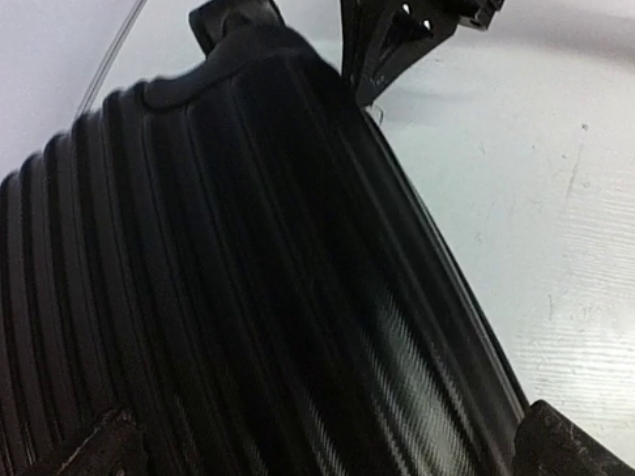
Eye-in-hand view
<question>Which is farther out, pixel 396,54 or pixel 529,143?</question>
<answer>pixel 529,143</answer>
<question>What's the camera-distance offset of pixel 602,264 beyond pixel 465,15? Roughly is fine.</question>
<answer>~6 centimetres</answer>
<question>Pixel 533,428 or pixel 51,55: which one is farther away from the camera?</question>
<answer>pixel 51,55</answer>
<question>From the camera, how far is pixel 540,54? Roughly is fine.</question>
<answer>~35 centimetres</answer>
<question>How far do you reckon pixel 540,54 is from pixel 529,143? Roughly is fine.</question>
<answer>~10 centimetres</answer>
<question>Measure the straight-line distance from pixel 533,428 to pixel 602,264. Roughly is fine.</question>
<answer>~26 centimetres</answer>
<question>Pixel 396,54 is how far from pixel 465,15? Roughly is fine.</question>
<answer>~5 centimetres</answer>
